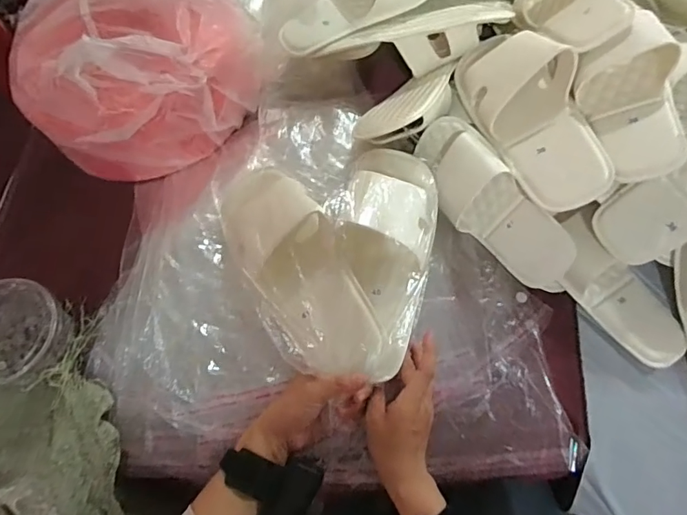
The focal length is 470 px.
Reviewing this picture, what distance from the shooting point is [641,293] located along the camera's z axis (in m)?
0.54

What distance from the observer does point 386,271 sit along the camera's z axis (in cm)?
52.7

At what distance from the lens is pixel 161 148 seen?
1.876 ft

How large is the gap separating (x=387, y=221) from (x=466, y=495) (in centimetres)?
32.2

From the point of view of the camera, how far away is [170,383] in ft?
1.60

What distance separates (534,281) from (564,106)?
204 mm

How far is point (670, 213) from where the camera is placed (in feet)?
1.62

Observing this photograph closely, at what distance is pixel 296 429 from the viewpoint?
0.46 m

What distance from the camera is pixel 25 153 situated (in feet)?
2.07

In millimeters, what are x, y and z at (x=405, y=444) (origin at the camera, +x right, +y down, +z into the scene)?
(60, 183, 460)

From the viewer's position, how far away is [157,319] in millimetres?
515

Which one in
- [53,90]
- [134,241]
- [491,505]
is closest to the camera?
[53,90]

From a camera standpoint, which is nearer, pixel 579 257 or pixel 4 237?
pixel 579 257

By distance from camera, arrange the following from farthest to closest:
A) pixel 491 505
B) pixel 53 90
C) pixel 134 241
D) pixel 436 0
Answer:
pixel 436 0
pixel 134 241
pixel 491 505
pixel 53 90

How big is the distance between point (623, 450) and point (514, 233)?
257mm

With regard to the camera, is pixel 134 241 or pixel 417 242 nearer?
pixel 417 242

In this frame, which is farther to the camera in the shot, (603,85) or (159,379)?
(603,85)

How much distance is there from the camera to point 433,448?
50.4cm

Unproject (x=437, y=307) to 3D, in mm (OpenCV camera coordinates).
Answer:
(110, 59, 551)

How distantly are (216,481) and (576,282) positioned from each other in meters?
0.43

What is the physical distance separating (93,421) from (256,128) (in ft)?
1.34

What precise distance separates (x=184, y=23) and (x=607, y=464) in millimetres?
663

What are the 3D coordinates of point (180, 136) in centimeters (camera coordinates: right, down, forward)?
(-20.2, -15.0, 57.9)
